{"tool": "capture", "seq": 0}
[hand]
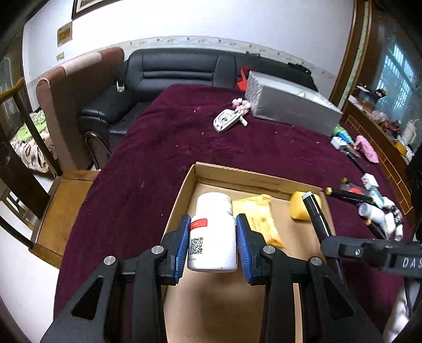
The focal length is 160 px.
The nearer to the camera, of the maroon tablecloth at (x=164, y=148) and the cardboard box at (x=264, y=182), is the cardboard box.
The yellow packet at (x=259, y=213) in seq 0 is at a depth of 17.4 cm.
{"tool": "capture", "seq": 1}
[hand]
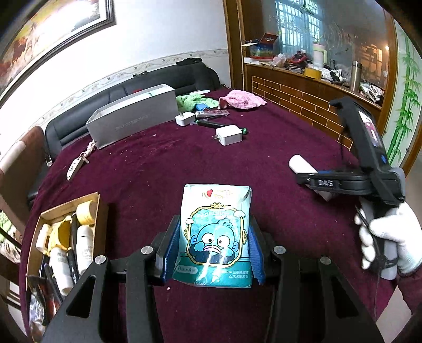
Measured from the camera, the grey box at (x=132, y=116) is 40.0 cm away.
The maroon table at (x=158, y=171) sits 30.7 cm from the camera.
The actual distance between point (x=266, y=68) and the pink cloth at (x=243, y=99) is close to 81.0 cm.
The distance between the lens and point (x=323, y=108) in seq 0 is 34.5 cm.
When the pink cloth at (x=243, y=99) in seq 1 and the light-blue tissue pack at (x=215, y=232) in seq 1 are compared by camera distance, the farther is the pink cloth.
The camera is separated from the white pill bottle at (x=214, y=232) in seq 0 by 9.7 cm.
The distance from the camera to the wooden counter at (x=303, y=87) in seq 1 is 75.2 cm.
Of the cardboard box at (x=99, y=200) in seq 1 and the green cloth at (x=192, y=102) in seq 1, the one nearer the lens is the cardboard box.
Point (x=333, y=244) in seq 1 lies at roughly 16.5 cm from the camera.
